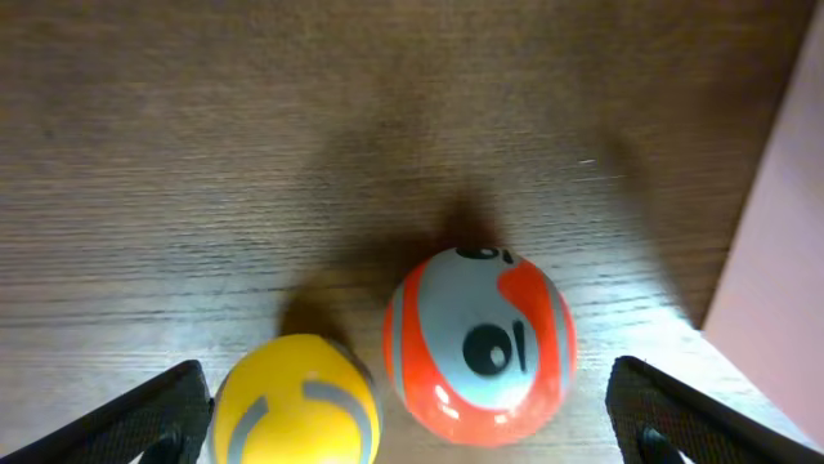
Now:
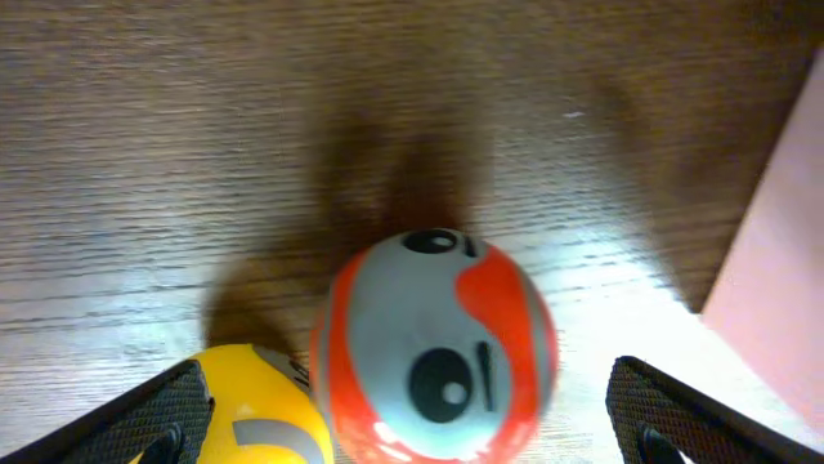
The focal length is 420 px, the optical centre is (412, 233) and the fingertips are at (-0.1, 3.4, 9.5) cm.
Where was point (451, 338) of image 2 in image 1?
[495, 317]
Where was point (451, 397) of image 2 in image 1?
[495, 360]
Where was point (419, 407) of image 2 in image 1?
[470, 366]
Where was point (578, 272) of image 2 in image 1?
[595, 289]
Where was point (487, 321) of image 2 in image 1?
[521, 307]
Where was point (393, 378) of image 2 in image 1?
[454, 345]
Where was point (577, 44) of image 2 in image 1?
[589, 110]
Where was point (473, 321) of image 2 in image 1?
[511, 307]
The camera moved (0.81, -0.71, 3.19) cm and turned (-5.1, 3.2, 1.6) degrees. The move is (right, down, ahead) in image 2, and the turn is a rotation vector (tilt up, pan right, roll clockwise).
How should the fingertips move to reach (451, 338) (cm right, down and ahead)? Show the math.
Match in image 1: (495, 317)
Lens distortion: small
Corrected for the turn = (495, 317) rotated by (5.1, -3.2, -1.6) degrees = (472, 276)
Shift in y = 276 − 338 = -62 px
Pixels from centre = 276 − 233 = 43 px
Depth = (focal length × move down − pixels from centre × move ahead) ÷ shift = (420 × (-0.71) − 43 × 3.19) ÷ (-62) = (-298.2 − 137.17) ÷ (-62) = -435.37 ÷ (-62) = 7.0 cm
Right of the camera = (x − centre x) × depth ÷ focal length = (451 − 412) × 7.0 ÷ 420 = 0.7 cm
Down from the camera = (y − centre y) × depth ÷ focal length = (338 − 233) × 7.0 ÷ 420 = 1.8 cm
From the fingertips = (right, down, depth) − fingertips = (0.7, 1.8, 7.0) − (-0.1, 3.4, 9.5) = (0.8, -1.6, -2.5) cm
If I closed now, would that point be between the fingertips? no
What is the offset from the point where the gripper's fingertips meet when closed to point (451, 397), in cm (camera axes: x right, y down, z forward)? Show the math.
Match in image 1: (495, 360)
Lens distortion: small
Corrected for the turn = (495, 360) rotated by (5.1, -3.2, -1.6) degrees = (472, 317)
Shift in y = 317 − 397 = -80 px
Pixels from centre = 317 − 233 = 84 px
Depth = (focal length × move down − pixels from centre × move ahead) ÷ shift = (420 × (-0.71) − 84 × 3.19) ÷ (-80) = (-298.2 − 267.96) ÷ (-80) = -566.16 ÷ (-80) = 7.1 cm
Right of the camera = (x − centre x) × depth ÷ focal length = (451 − 412) × 7.1 ÷ 420 = 0.7 cm
Down from the camera = (y − centre y) × depth ÷ focal length = (397 − 233) × 7.1 ÷ 420 = 2.8 cm
From the fingertips = (right, down, depth) − fingertips = (0.7, 2.8, 7.1) − (-0.1, 3.4, 9.5) = (0.8, -0.6, -2.4) cm
If I closed now, would that point be between the fingertips? maybe
